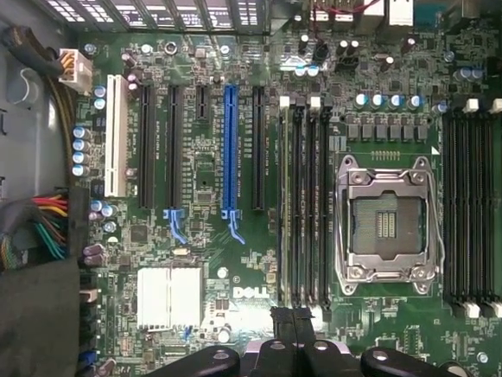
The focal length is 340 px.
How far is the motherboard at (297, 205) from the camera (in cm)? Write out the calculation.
True size: about 30.6 cm
Edge pixels: (91, 210), (500, 202)
Apparent size = sqrt((500 - 91)^2 + (210 - 202)^2) = 409 px
Distance from the camera = focal length * true size / apparent size = 340 * 30.6 / 409 = 25.4 cm
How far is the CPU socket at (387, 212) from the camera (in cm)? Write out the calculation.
True size: about 8.3 cm
Edge pixels: (387, 169), (387, 281)
Apparent size = 281 - 169 = 112 px
Distance from the camera = focal length * true size / apparent size = 340 * 8.3 / 112 = 25.2 cm
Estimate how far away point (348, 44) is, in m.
0.252
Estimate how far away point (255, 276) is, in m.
0.252
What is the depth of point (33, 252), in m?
0.212
